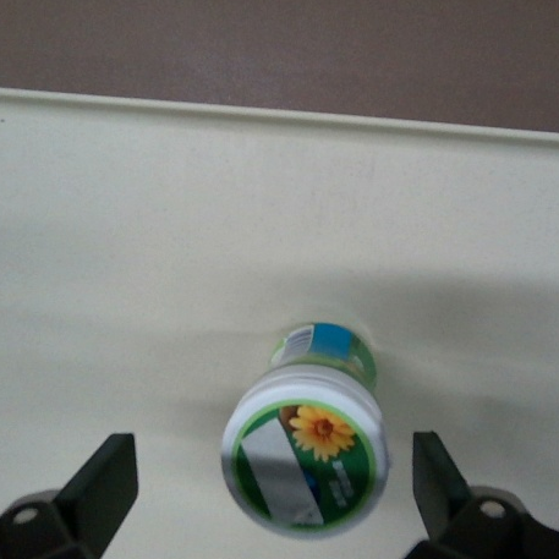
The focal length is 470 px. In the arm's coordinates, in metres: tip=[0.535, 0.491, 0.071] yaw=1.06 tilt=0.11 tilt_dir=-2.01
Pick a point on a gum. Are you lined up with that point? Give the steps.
Gum: at (306, 453)
Spot straight below the gripper: (276, 436)
Gap right in the picture ≈ 0.011 m
Gap up in the picture ≈ 0.001 m
Picture right, in the arm's axes = (cos(yaw), sin(yaw)) = (cos(1.06), sin(1.06)) = (0.489, 0.872)
Picture up, in the arm's axes = (-sin(yaw), cos(yaw)) = (-0.872, 0.489)
Move = gap right * picture right + gap up * picture up = 0.011 * (0.489, 0.872) + 0.001 * (-0.872, 0.489) = (0.005, 0.010) m
Target = tip + move = (0.535, 0.491) + (0.005, 0.010) = (0.540, 0.501) m
Distance to move = sqrt(0.005^2 + 0.010^2) = 0.011 m
Lined up (within 0.02 m)? 0.011 < 0.02, so yes
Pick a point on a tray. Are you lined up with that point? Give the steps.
Tray: at (56, 262)
Spot straight below the gripper: (276, 436)
Gap right in the picture ≈ -0.125 m
Gap up in the picture ≈ 0.051 m
Picture right, in the arm's axes = (cos(yaw), sin(yaw)) = (cos(1.06), sin(1.06)) = (0.489, 0.872)
Picture up, in the arm's axes = (-sin(yaw), cos(yaw)) = (-0.872, 0.489)
Move = gap right * picture right + gap up * picture up = -0.125 * (0.489, 0.872) + 0.051 * (-0.872, 0.489) = (-0.106, -0.084) m
Target = tip + move = (0.535, 0.491) + (-0.106, -0.084) = (0.429, 0.407) m
Distance to move = sqrt((-0.106)^2 + (-0.084)^2) = 0.135 m
Lined up (within 0.02 m)? 0.135 >= 0.02, so no
